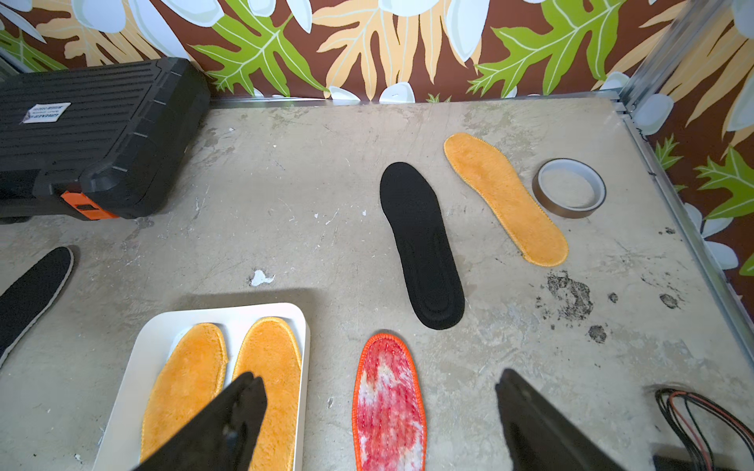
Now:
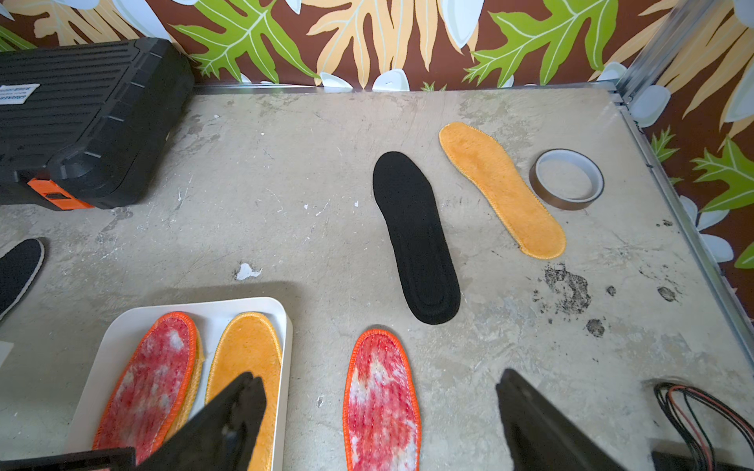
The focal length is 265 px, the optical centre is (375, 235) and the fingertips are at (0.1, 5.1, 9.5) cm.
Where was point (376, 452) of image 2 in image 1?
[383, 451]
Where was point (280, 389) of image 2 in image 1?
[301, 391]
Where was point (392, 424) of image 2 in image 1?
[399, 425]
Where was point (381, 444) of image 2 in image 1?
[388, 444]
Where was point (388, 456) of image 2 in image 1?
[395, 456]
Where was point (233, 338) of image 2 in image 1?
[254, 342]
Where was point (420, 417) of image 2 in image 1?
[425, 418]
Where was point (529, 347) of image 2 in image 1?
[532, 352]
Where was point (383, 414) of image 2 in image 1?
[391, 415]
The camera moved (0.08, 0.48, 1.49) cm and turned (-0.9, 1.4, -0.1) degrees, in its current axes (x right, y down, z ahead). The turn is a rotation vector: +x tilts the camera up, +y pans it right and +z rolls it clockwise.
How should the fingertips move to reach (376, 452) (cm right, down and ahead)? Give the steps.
Same point in image 1: (383, 451)
Lens distortion: small
Corrected for the turn = (383, 451) rotated by (0.9, -1.4, 0.1) degrees = (376, 444)
Parallax in y = 444 - 452 = -8 px, too small to triangulate
Depth by eye ~ 24.2 cm
Right of the camera ~ 0.1 cm
Down from the camera ~ 18.6 cm
From the fingertips = (right, down, depth) - fingertips = (0.1, 18.6, 24.2) - (0.1, 5.1, 9.5) = (0.0, 13.5, 14.7) cm
Would the fingertips close on that exact spot? no
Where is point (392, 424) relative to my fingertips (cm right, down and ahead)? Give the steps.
Same point in image 1: (399, 425)
Lens distortion: small
Corrected for the turn = (399, 425) rotated by (0.9, -1.4, 0.1) degrees = (392, 418)
Parallax in y = 418 - 424 = -6 px, too small to triangulate
Depth by eye ~ 25.0 cm
Right of the camera ~ 1.6 cm
Down from the camera ~ 16.7 cm
From the fingertips = (right, down, depth) - fingertips = (1.6, 16.7, 25.0) - (0.1, 5.1, 9.5) = (1.5, 11.6, 15.5) cm
Would the fingertips close on that exact spot? no
